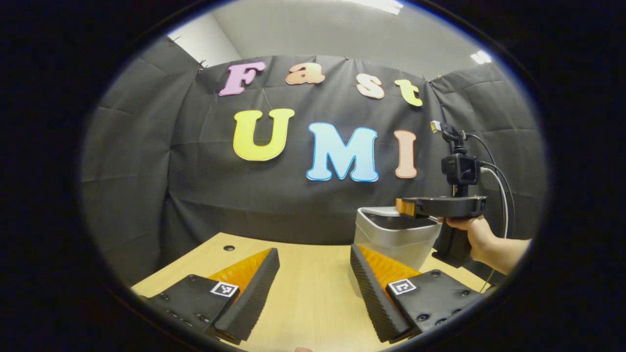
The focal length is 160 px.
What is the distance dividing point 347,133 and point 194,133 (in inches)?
40.10

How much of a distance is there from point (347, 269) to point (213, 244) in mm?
705

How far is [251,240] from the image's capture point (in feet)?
2.66

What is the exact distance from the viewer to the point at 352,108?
0.87 metres

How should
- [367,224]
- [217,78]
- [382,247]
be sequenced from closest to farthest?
[382,247]
[367,224]
[217,78]

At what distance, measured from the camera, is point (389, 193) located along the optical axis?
852 millimetres

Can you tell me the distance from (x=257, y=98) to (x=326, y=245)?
44.38 inches

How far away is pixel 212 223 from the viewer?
825mm

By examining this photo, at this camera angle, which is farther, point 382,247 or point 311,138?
point 311,138

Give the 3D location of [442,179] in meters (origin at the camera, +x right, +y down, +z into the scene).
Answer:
(1.001, -0.019, 0.889)

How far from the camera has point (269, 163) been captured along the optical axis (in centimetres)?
81.9

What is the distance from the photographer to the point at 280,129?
83.2cm

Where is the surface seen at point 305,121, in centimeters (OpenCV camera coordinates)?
(-3.7, -40.2, 85.0)

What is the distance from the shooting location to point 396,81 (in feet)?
2.87

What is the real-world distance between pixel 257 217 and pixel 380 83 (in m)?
1.34

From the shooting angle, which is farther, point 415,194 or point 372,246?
point 415,194

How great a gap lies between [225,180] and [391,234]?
86.3cm

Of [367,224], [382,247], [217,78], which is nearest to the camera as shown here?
[382,247]

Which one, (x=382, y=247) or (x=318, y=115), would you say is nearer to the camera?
(x=382, y=247)

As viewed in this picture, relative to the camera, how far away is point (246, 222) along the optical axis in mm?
825

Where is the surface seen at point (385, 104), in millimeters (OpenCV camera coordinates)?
(506, -606, 874)

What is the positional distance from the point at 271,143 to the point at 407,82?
4.117 feet

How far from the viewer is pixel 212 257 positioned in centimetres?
54.7
